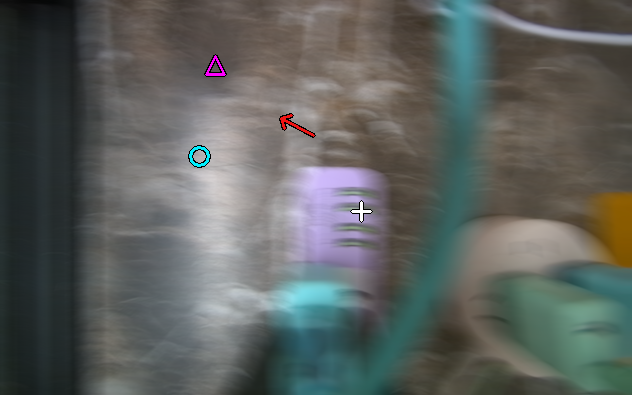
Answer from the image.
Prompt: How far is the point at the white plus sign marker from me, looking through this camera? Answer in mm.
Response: Approximately 145 mm.

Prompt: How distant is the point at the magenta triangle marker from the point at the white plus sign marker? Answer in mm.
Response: Looks like 153 mm.

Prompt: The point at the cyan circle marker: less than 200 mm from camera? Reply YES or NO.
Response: YES.

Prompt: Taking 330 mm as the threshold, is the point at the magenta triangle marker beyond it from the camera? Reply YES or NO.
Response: NO.

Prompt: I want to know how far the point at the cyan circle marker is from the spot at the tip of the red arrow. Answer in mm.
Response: 69 mm

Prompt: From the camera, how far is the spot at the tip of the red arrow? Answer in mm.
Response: Approximately 173 mm.

